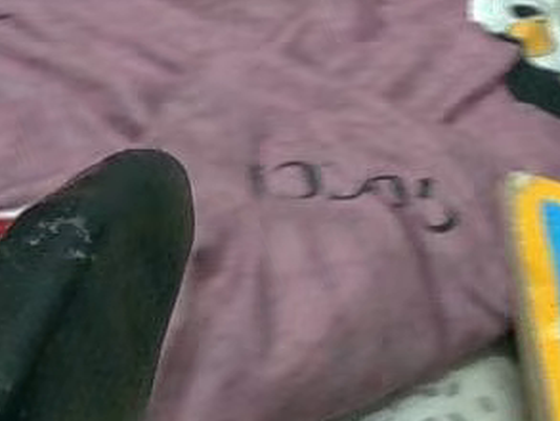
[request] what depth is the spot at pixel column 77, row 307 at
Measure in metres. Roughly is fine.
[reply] Approximately 0.07 metres
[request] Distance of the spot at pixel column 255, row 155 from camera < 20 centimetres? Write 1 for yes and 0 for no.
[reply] 0
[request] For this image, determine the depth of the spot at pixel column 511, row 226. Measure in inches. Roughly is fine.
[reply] Approximately 14 inches
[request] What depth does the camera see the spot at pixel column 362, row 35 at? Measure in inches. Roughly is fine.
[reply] Approximately 18 inches
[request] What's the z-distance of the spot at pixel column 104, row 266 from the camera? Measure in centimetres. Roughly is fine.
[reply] Approximately 8 centimetres
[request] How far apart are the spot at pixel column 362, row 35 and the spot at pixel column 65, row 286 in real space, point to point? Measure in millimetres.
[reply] Approximately 412 millimetres
